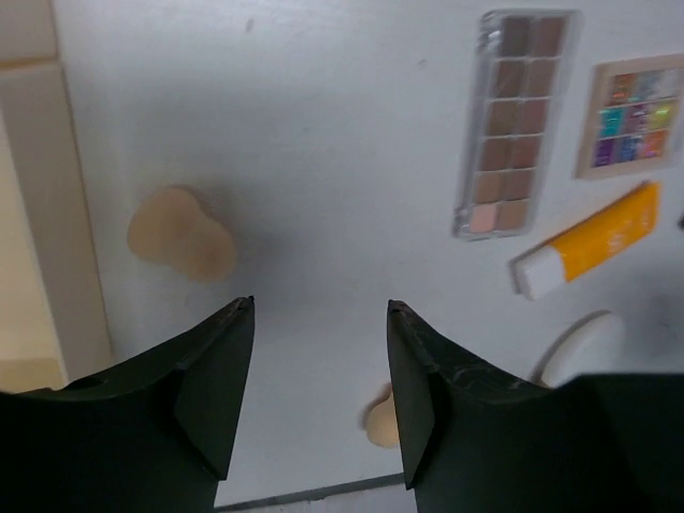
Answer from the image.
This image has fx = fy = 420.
left/right distance from the fingertips to the brown palette at (521, 56)
In centimeters, please. A rough figure will do. right: 11 cm
I need the approach-axis distance from the fingertips to the brown palette at (521, 56). In centimeters, please. A rough figure will do. 15 cm
